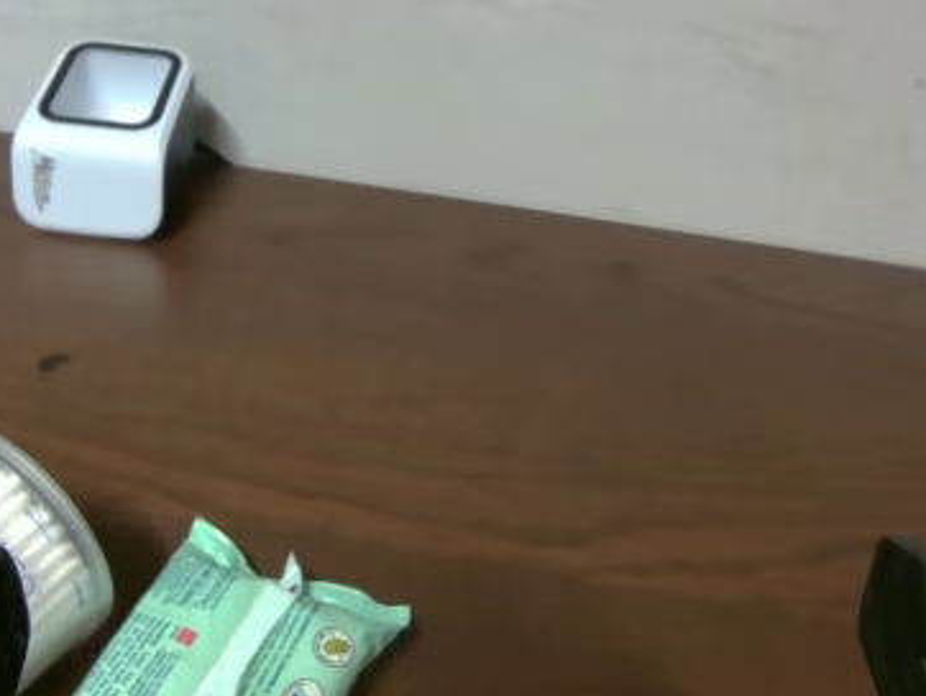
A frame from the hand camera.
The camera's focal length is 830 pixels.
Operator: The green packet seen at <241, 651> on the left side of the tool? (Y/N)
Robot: Y
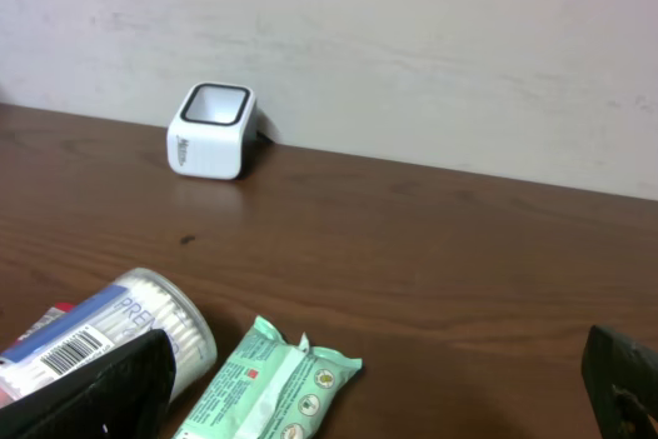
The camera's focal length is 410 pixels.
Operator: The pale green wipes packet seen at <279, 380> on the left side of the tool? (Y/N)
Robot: Y
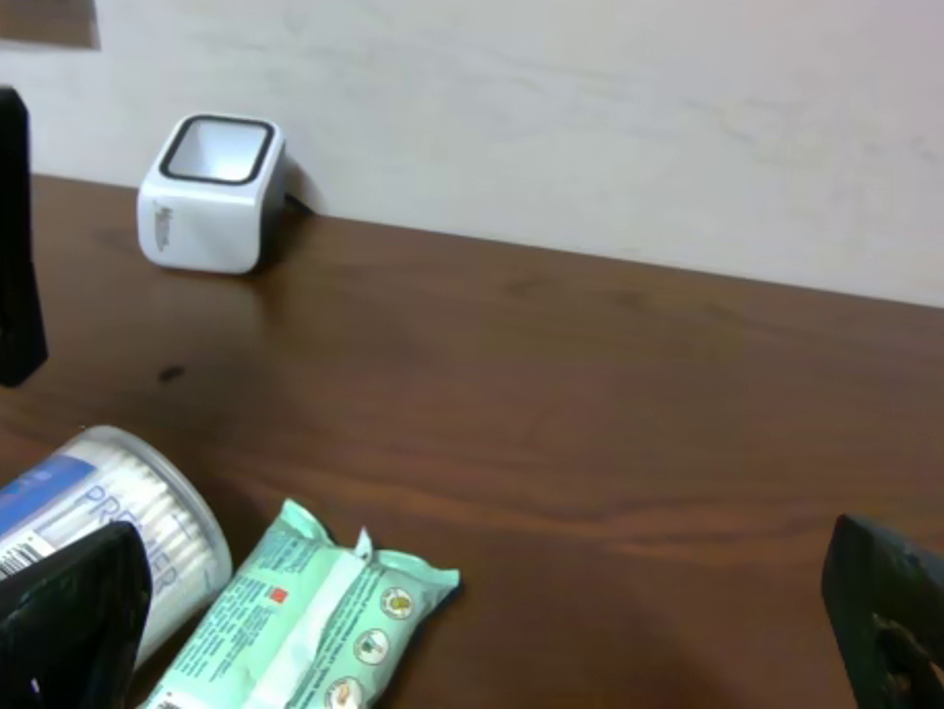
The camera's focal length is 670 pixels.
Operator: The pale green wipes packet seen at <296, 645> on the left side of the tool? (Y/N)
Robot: Y
